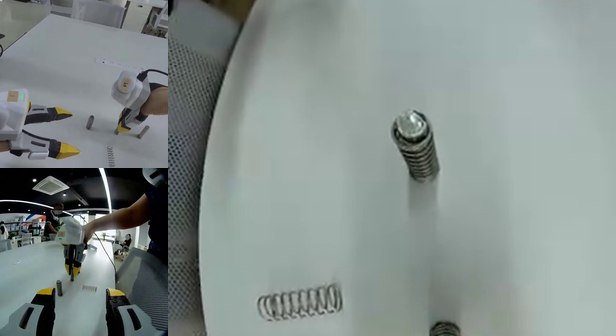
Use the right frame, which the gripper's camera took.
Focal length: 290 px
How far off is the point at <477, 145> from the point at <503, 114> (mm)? Somewhere around 27 millimetres.
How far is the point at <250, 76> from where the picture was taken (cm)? Approximately 21.5 centimetres.
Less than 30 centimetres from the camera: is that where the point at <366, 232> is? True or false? true
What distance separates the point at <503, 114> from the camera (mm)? Somewhere near 164 millimetres.
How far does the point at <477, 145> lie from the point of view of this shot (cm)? It's about 16.0 centimetres away.
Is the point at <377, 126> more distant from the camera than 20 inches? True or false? false
